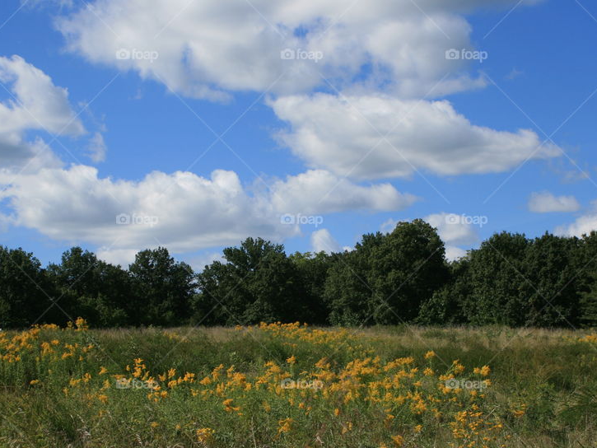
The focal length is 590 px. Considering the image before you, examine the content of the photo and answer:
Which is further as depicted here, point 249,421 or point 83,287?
point 83,287

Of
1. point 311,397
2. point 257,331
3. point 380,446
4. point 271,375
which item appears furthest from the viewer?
point 257,331

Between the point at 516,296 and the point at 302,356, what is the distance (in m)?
36.3

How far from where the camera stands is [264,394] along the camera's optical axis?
6.17 meters

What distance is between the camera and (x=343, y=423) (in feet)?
15.4

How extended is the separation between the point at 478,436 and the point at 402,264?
43396mm

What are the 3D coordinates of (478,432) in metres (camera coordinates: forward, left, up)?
(5.03, -1.53, -1.78)

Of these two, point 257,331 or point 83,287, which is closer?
point 257,331

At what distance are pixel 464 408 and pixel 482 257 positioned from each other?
41396 millimetres

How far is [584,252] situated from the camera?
151 feet

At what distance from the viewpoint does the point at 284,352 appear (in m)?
11.6

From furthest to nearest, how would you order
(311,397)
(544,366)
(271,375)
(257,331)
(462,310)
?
(462,310) → (257,331) → (544,366) → (271,375) → (311,397)

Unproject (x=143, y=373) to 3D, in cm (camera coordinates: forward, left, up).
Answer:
(944, 250, -241)

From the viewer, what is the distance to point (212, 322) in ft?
164

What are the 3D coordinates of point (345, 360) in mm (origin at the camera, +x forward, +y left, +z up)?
(10959, -870, -2536)

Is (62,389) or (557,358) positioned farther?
(557,358)

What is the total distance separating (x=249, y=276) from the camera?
51017 mm

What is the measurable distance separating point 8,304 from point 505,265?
34145mm

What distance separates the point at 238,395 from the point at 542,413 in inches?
135

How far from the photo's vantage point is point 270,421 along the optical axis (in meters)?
5.14

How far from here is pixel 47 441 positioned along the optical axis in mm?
4680

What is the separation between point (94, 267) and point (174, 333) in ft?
128

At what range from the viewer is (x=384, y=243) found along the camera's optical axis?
161 ft
